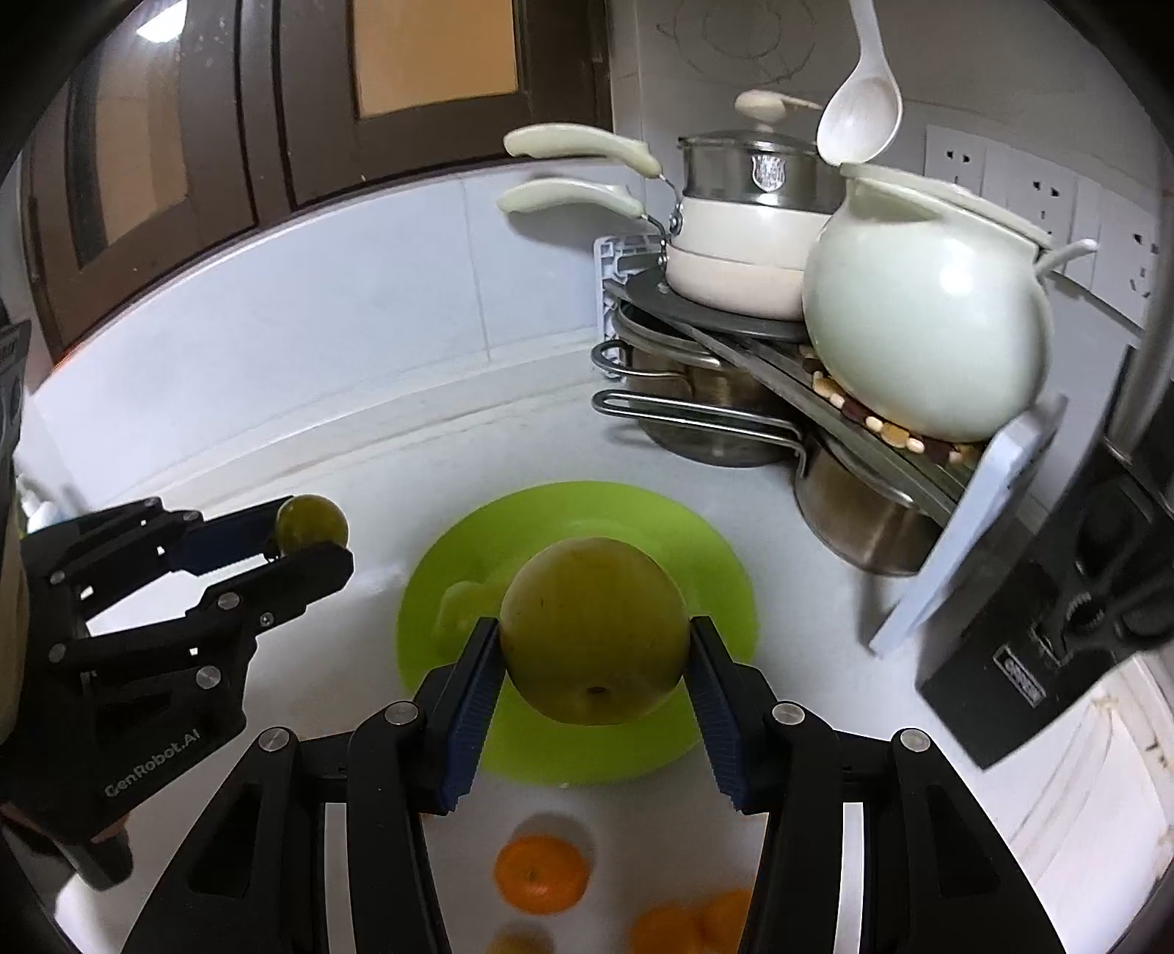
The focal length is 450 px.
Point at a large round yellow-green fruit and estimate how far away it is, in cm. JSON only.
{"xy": [593, 621], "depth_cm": 9.7}
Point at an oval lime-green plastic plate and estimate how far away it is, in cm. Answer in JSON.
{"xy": [527, 746], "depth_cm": 20.5}
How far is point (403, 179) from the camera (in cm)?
34.1
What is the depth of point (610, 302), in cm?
42.4
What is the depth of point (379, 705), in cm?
23.4
